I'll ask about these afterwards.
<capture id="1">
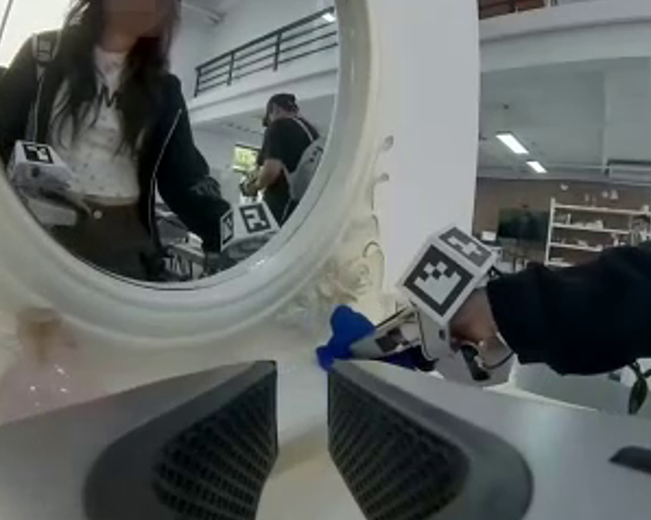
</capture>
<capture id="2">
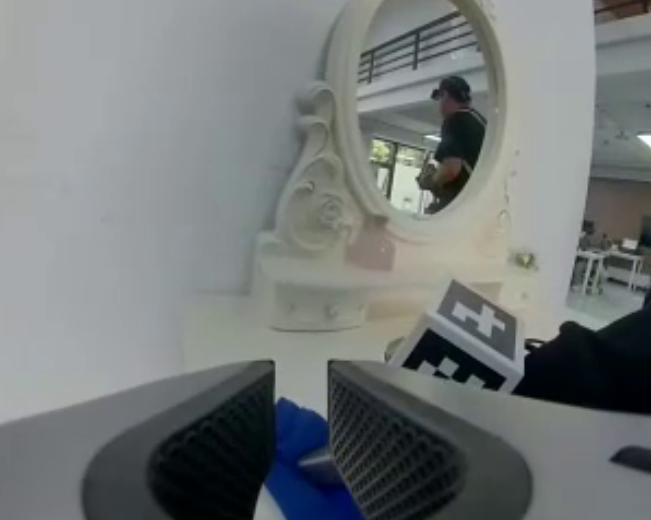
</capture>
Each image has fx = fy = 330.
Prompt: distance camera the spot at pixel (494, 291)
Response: ~75.4 cm.

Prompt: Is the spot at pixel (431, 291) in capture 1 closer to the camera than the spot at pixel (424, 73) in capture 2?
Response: Yes.

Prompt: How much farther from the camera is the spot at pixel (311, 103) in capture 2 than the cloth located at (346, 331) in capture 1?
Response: 13.5 cm.

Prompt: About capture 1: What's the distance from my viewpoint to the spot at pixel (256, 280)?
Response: ~37.7 cm.

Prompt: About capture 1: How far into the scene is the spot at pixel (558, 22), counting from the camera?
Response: ~190.9 cm.

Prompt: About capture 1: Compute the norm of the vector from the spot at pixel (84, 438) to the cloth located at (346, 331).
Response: ~36.6 cm.

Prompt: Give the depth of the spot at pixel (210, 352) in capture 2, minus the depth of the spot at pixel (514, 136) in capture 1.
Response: -363.7 cm.

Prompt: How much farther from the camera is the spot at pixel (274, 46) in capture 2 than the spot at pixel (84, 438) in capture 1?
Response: 47.3 cm.

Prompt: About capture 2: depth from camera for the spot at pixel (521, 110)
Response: ~78.7 cm.

